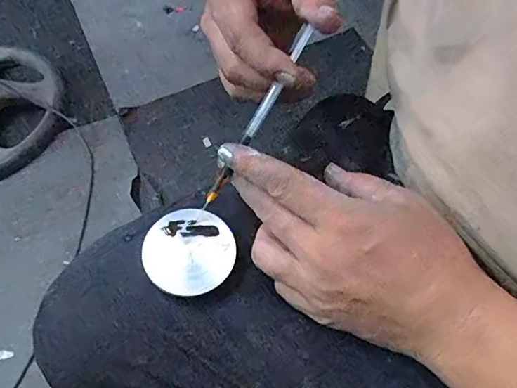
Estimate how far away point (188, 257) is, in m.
0.29
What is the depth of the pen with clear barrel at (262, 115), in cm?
29.3
